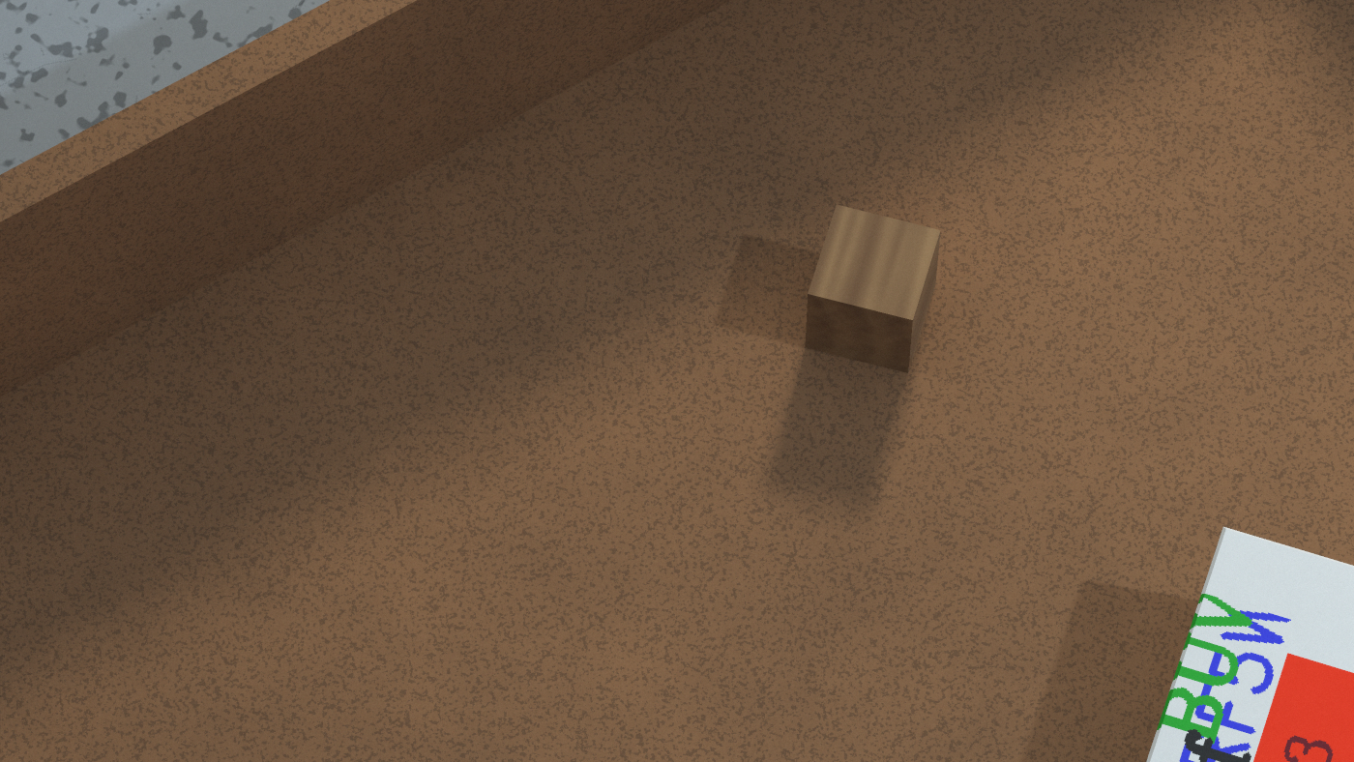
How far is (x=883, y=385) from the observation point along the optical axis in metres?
1.204

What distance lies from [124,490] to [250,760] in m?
0.076

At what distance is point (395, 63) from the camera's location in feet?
3.895

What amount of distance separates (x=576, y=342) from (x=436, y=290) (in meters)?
0.037

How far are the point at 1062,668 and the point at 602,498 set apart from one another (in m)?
0.115

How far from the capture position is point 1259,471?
1.193m

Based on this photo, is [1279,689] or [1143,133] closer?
[1279,689]

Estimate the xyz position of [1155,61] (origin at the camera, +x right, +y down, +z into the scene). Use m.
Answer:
(0.117, -0.078, 1.248)

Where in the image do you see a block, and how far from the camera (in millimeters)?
(871,288), 1188 millimeters

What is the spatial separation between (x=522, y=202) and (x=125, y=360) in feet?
0.339

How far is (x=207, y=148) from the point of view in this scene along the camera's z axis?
1.168m

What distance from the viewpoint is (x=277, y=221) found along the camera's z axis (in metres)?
1.213

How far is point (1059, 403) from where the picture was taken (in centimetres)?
120.2

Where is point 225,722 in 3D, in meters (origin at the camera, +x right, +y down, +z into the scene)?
(-0.103, 0.078, 1.161)

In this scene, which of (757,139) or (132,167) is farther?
(757,139)

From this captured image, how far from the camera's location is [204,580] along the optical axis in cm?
117.9

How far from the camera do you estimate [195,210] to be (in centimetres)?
118.7
